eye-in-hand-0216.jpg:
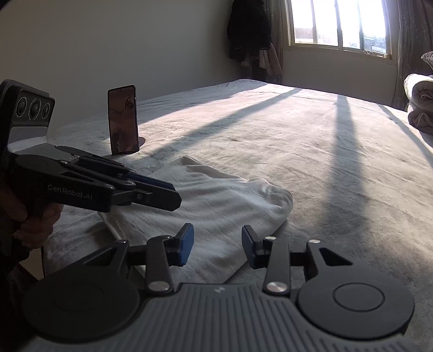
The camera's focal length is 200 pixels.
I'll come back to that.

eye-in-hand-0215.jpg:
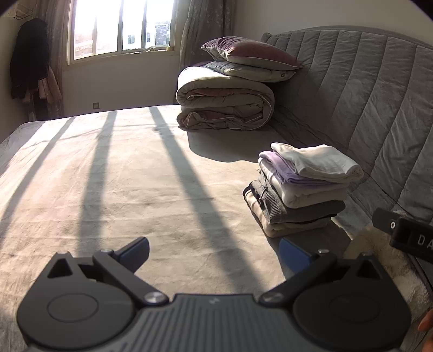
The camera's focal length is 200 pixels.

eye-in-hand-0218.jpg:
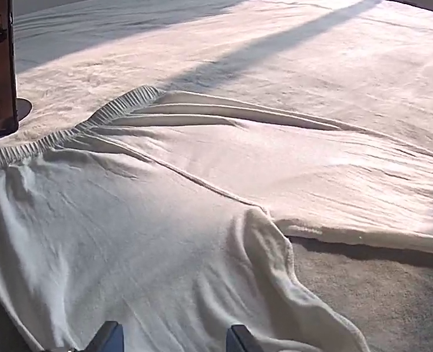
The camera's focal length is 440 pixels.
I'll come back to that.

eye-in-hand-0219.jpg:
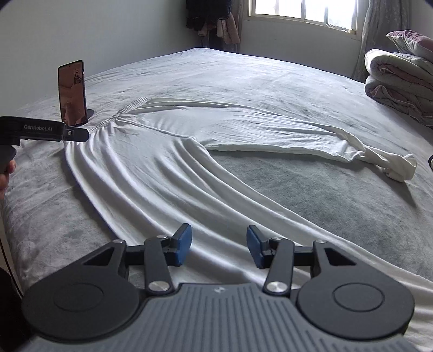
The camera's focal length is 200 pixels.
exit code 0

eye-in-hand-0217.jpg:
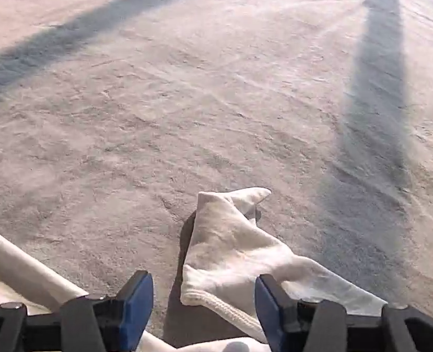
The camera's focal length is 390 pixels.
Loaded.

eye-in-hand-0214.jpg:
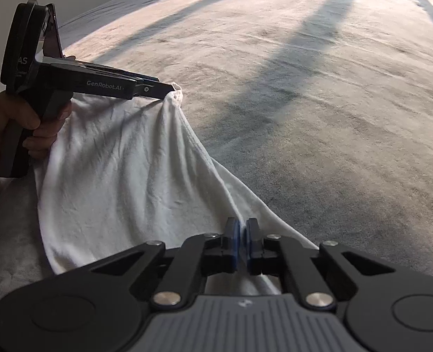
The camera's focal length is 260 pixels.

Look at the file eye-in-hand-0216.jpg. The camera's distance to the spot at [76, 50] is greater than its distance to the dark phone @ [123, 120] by 59.2 cm.
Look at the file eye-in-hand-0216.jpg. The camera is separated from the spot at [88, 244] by 19.6 cm.
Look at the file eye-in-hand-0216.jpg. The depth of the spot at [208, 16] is 182.7 cm.
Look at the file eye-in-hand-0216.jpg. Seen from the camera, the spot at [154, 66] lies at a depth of 162.9 cm.
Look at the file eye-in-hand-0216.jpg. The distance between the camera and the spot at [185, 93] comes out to 125.7 cm.
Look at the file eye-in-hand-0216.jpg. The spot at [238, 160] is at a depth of 35.8 cm.
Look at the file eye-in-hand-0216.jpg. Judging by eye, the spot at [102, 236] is 20.9 cm from the camera.
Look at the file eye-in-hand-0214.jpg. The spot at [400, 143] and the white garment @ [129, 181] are 23.7 cm apart.
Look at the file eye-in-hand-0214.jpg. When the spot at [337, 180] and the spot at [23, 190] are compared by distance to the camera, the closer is the spot at [337, 180].
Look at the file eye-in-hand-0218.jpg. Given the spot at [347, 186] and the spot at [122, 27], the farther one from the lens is the spot at [122, 27].
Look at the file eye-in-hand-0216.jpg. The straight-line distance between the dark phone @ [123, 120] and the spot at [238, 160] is 29.3 cm.
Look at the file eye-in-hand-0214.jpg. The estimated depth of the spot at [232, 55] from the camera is 33.9 cm.
